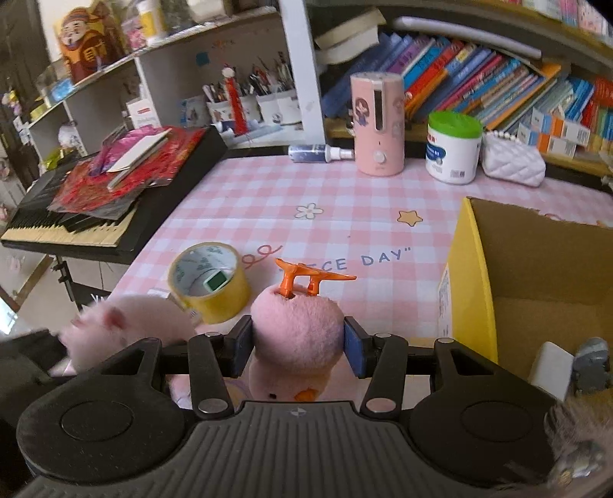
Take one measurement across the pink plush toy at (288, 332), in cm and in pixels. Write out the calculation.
Actual size ≈ 4.1 cm
Edge pixels: (254, 327), (343, 342)
Apparent size = √((343 − 254)² + (342 − 327)²) = 90 px
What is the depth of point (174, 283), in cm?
29.5
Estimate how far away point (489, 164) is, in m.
0.383
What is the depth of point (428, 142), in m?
0.399
